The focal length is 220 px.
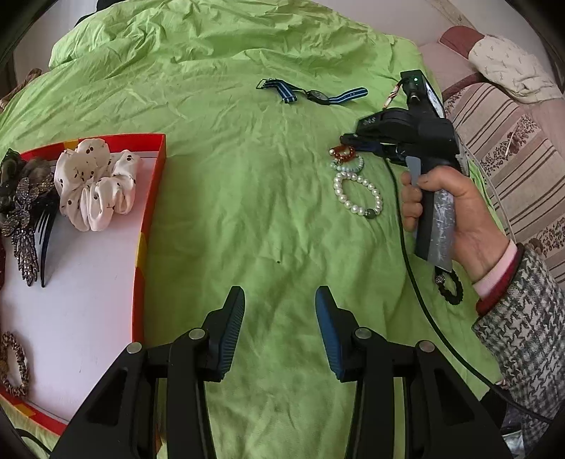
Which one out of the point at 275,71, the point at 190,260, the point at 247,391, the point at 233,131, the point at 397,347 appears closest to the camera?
the point at 397,347

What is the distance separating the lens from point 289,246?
18.5 cm

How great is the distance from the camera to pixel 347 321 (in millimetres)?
89

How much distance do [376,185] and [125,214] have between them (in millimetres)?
286

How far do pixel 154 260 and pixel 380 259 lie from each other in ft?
0.68

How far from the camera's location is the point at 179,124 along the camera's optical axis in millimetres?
216

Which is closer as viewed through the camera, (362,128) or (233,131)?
(362,128)

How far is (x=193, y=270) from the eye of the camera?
0.15 metres

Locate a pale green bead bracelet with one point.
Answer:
(348,167)

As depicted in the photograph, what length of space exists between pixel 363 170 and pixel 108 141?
0.31 metres

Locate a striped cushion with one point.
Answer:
(512, 159)

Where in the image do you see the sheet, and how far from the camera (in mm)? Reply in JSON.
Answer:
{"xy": [247, 177], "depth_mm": 204}

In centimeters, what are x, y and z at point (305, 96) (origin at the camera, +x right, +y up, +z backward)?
(4.6, 25.5, -33.7)

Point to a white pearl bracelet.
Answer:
(358,194)

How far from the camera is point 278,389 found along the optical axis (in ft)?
0.40

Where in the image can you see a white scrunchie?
[94,187]

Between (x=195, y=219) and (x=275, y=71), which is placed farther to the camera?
(x=275, y=71)

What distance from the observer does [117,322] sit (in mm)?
109

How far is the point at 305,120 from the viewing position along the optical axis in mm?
288

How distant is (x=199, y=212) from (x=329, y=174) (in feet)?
0.50

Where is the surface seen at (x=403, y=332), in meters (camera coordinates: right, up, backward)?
(0.117, -0.091, -0.169)

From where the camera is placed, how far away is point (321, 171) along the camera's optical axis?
0.24m

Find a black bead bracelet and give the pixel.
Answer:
[450, 288]
